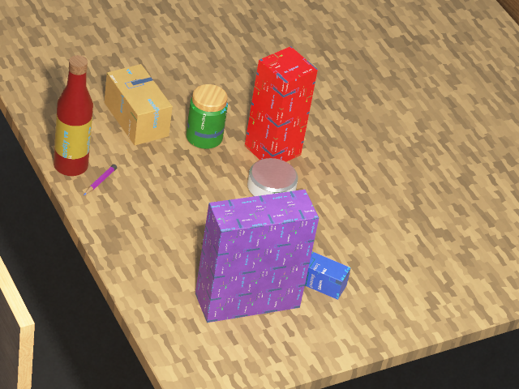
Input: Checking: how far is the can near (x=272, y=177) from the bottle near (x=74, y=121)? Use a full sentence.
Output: The actual distance between the can near (x=272, y=177) and the bottle near (x=74, y=121) is close to 0.36 m.
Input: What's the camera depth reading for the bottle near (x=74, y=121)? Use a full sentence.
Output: The z-distance from the camera to the bottle near (x=74, y=121) is 2.87 m.
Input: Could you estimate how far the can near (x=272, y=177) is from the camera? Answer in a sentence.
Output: The distance between the camera and the can near (x=272, y=177) comes out to 2.96 m.
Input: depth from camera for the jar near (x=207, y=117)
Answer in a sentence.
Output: The distance between the camera and the jar near (x=207, y=117) comes out to 2.99 m.
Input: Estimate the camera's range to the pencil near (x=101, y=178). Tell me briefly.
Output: The pencil near (x=101, y=178) sits 2.94 m from the camera.
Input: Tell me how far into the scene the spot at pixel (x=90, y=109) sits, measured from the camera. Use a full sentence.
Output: The distance from the camera to the spot at pixel (x=90, y=109) is 2.87 m.
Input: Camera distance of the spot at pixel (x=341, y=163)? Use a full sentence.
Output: In camera coordinates, the spot at pixel (x=341, y=163) has a depth of 3.06 m.
